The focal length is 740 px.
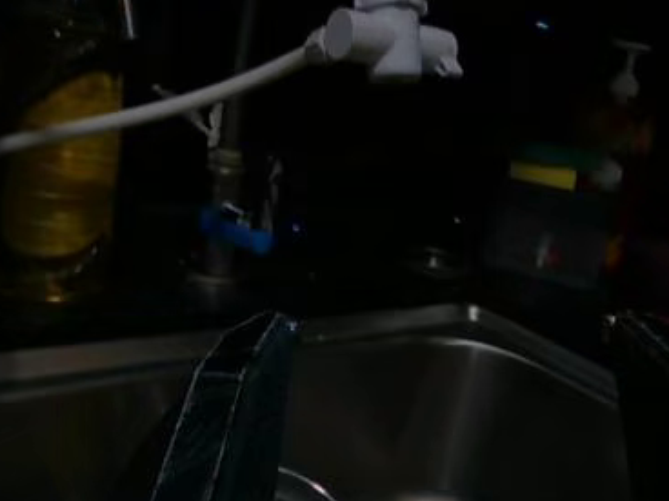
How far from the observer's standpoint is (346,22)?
0.40 metres

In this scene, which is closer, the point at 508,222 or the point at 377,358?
the point at 377,358

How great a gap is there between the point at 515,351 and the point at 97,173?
36.8cm

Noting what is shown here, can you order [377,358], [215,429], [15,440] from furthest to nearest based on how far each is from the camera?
[377,358]
[15,440]
[215,429]

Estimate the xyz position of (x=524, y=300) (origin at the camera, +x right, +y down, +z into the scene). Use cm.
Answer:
(18.4, 4.8, 70.6)

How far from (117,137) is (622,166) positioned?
553mm

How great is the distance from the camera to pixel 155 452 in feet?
0.26

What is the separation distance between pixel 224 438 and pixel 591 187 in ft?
2.53

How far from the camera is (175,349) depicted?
529 mm

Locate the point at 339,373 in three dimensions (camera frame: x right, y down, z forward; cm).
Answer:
(0.4, 9.8, 59.3)

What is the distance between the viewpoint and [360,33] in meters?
0.40

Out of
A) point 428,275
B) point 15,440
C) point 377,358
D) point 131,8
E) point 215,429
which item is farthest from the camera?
point 428,275

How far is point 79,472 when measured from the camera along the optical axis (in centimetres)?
48.1

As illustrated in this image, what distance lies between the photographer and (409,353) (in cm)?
62.9

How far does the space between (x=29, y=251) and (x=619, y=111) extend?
61.8cm

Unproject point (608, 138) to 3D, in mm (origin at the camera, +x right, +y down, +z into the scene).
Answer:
(305, -125, 801)

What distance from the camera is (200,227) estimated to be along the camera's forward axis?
1.865ft

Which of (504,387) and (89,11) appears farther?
(504,387)

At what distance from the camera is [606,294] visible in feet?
2.48

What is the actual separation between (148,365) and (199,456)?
1.496 feet

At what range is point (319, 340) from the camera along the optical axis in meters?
0.60

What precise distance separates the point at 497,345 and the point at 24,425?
0.38 metres

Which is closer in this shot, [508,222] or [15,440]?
[15,440]
